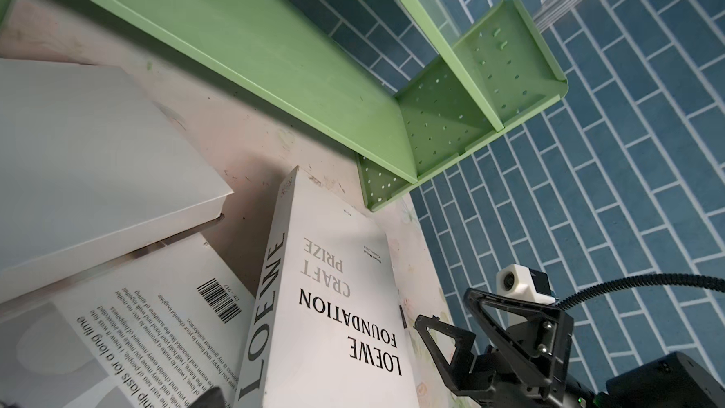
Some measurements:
(1) State the lateral offset of the barcode-backed book at (146, 309) with respect to the gripper tips.
Solution: Left by 15.8 cm.
(2) How far laterally do the gripper fingers have to travel to be aligned with the LOEWE book at (337, 331)?
Solution: Left by 1.6 cm.
(3) Tell me the along-axis distance from the gripper's tips to the LOEWE book at (337, 331).
Solution: Roughly 12.7 cm.
